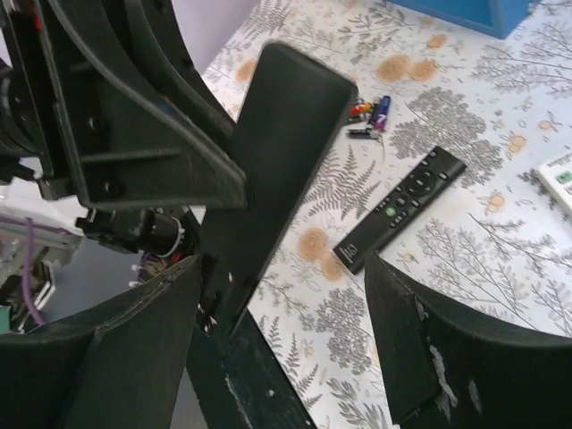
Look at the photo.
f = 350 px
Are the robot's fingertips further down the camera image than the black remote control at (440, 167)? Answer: yes
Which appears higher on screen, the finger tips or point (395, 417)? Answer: the finger tips
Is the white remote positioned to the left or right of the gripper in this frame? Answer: right
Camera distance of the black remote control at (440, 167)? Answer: 13.3 inches
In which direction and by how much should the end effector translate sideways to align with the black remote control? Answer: 5.9 inches right
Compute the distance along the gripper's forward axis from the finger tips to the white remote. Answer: 4.9 inches
